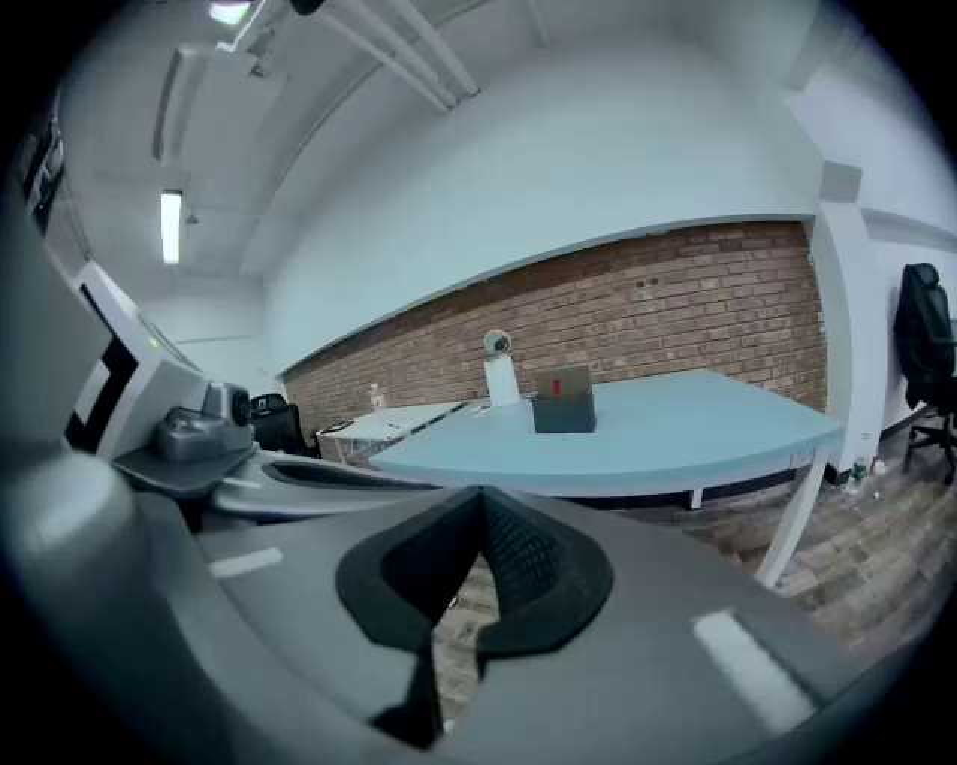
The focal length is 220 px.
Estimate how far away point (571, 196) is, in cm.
79.5
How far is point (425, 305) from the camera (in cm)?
136.9
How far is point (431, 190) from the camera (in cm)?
107.8
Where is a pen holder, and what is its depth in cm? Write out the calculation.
Position in the image: (565, 401)
Opposite edges: (533, 405), (593, 398)
Size in pixels = sqrt((593 - 533)^2 + (405 - 398)^2) = 60 px
Real size: about 14.9 cm
Distance from the camera = focal length * real size / size in pixels = 220 * 14.9 / 60 = 54.6 cm
